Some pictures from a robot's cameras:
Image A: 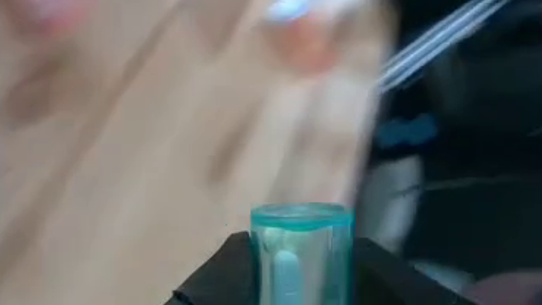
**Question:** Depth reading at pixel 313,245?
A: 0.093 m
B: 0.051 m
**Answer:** A: 0.093 m

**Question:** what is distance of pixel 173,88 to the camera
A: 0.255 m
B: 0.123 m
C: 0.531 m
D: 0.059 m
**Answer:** A: 0.255 m

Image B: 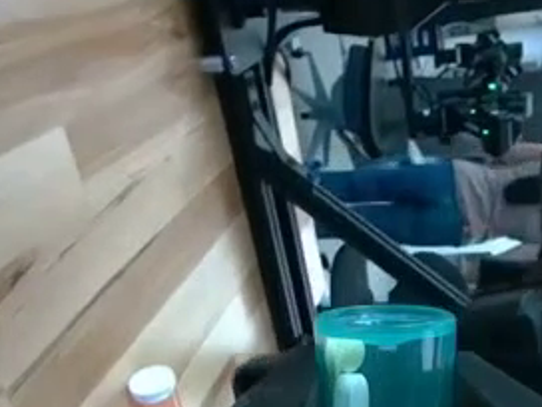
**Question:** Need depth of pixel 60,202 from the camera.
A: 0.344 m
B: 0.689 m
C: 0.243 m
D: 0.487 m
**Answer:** A: 0.344 m

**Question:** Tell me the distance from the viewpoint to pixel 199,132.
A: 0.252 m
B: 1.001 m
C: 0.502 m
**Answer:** C: 0.502 m

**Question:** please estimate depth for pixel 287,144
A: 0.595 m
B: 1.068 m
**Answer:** A: 0.595 m

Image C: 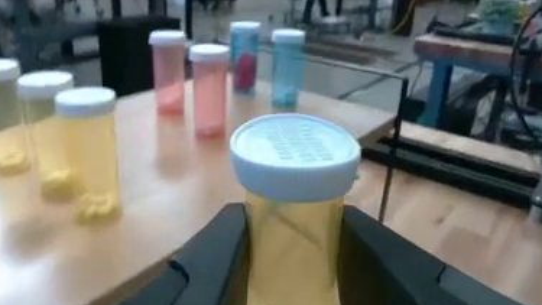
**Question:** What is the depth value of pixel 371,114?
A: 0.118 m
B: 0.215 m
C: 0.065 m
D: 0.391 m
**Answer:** D: 0.391 m

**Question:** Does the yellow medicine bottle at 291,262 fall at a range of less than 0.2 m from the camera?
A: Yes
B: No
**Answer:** A: Yes

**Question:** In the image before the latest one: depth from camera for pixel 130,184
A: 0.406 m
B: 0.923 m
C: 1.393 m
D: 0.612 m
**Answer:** A: 0.406 m

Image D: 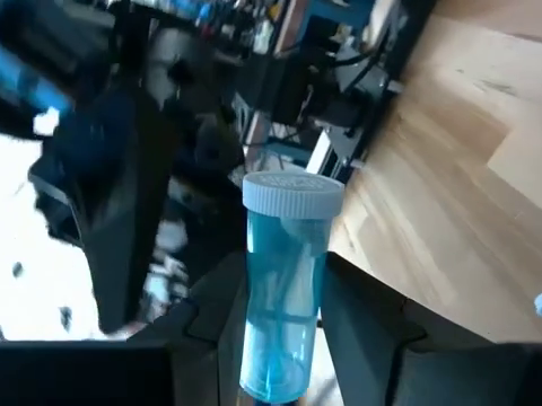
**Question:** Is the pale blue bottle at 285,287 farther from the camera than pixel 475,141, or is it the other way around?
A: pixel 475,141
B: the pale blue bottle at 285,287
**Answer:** A: pixel 475,141

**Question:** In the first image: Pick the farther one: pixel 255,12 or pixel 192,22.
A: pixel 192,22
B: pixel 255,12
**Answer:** B: pixel 255,12

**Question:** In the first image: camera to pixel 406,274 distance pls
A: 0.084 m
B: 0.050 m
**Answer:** A: 0.084 m

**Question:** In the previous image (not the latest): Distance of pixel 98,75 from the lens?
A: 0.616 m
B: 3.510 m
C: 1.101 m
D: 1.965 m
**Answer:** B: 3.510 m

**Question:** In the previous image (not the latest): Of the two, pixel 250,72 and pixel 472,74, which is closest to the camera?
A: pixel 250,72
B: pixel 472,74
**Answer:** A: pixel 250,72

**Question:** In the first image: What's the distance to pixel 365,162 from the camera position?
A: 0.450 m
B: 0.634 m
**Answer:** A: 0.450 m

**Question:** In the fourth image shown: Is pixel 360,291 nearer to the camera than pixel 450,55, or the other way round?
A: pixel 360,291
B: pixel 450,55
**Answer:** A: pixel 360,291

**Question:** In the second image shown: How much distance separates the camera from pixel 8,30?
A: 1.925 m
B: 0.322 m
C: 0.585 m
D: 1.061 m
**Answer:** B: 0.322 m

